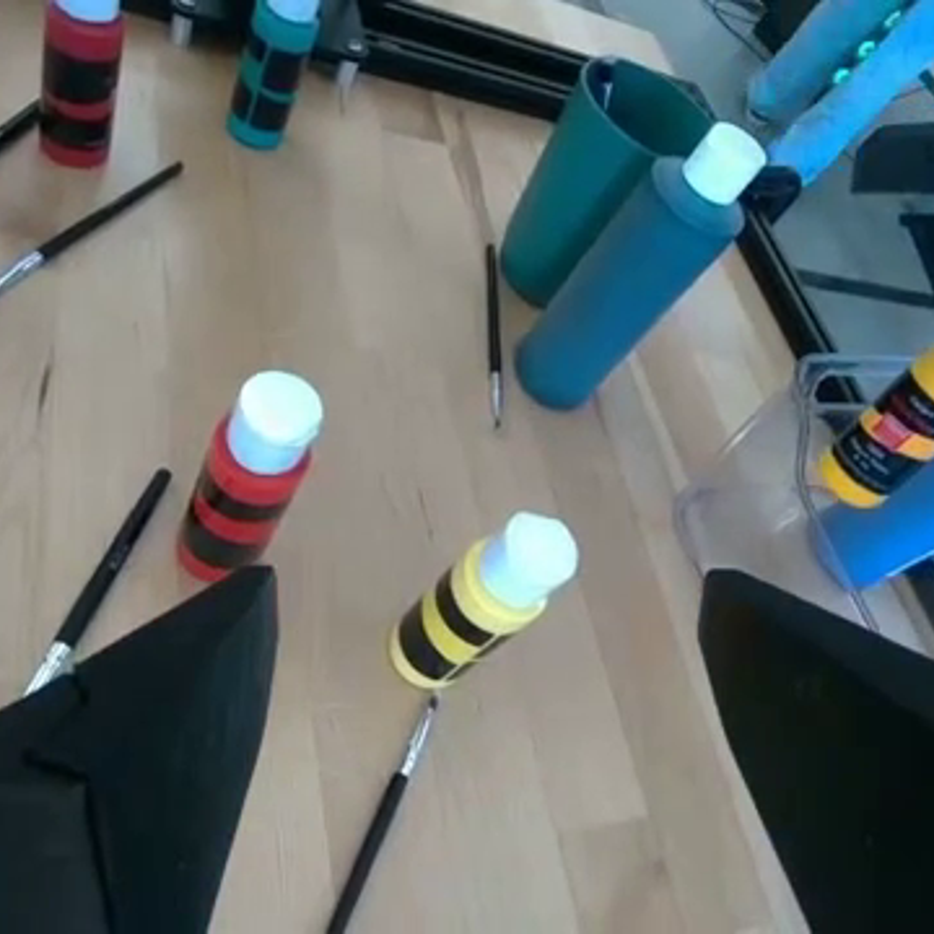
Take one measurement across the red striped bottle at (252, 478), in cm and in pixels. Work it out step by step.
Real size ~ 3.1 cm
Edge pixels: (206, 455), (289, 497)
Apparent size = sqrt((289 - 206)**2 + (497 - 455)**2) = 93 px
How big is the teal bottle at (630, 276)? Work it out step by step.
Real size ~ 16.1 cm
Edge pixels: (530, 393), (748, 139)
Apparent size = sqrt((748 - 530)**2 + (393 - 139)**2) = 335 px
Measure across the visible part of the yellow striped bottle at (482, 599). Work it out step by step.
Real size ~ 3.1 cm
Edge pixels: (451, 568), (515, 632)
Apparent size = sqrt((515 - 451)**2 + (632 - 568)**2) = 91 px
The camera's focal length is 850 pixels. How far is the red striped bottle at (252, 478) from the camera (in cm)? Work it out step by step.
Depth = focal length * real size / apparent size = 850 * 3.1 / 93 = 28.3 cm
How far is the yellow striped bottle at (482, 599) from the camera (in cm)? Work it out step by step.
Depth = focal length * real size / apparent size = 850 * 3.1 / 91 = 29.0 cm
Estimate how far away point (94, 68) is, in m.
0.381
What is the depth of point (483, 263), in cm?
50.8
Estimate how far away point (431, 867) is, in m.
0.305
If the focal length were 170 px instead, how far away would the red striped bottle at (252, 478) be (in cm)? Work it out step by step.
Depth = focal length * real size / apparent size = 170 * 3.1 / 93 = 5.7 cm
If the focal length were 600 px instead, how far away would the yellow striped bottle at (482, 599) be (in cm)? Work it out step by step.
Depth = focal length * real size / apparent size = 600 * 3.1 / 91 = 20.4 cm
